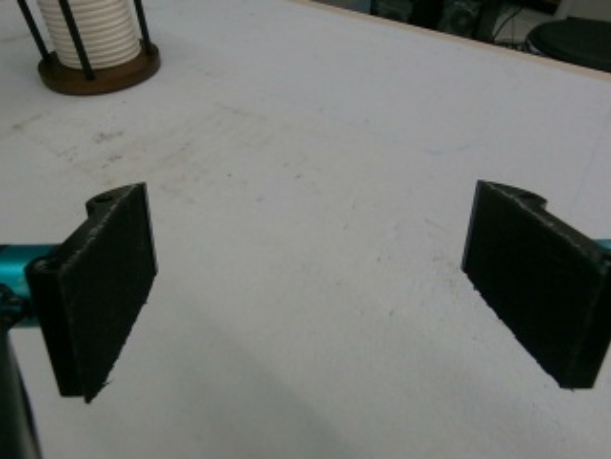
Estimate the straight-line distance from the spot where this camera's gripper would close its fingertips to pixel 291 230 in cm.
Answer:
12.2

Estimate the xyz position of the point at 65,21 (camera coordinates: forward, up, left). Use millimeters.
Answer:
(299, 156, 181)

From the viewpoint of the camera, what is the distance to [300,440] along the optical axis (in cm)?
15.7

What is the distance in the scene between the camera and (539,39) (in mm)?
1023

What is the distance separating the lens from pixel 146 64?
358 millimetres

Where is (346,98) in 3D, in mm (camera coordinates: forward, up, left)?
(344, 108, -33)

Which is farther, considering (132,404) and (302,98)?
(302,98)

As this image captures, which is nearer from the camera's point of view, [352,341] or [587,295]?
[587,295]

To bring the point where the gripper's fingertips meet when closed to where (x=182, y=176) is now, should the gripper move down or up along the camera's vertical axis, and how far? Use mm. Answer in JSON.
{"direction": "up", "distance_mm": 40}

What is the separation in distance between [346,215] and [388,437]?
122mm

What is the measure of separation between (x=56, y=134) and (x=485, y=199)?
305 mm

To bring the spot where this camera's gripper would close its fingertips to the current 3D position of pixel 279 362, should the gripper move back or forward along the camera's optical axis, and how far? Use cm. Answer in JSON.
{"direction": "forward", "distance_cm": 6.6}

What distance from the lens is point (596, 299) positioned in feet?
0.239

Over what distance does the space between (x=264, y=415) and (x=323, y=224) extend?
11.1 cm

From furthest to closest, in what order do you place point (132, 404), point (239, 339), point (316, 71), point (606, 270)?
point (316, 71)
point (239, 339)
point (132, 404)
point (606, 270)

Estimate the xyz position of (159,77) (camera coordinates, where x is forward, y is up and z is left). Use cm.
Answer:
(36.4, 13.7, 13.2)

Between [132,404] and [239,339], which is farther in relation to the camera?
[239,339]

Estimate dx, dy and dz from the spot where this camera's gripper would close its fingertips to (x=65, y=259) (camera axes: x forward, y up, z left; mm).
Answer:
(-43, 1, 43)

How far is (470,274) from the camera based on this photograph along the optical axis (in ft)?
0.367

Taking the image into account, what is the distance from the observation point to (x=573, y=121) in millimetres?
330

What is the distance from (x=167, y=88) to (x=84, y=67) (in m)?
0.066

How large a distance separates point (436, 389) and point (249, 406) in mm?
77

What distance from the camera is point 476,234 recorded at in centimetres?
10.7

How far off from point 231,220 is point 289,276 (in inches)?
2.04

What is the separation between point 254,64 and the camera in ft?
1.270

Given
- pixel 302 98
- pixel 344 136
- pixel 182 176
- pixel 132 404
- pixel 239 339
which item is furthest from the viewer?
pixel 302 98

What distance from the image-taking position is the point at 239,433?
0.158 metres
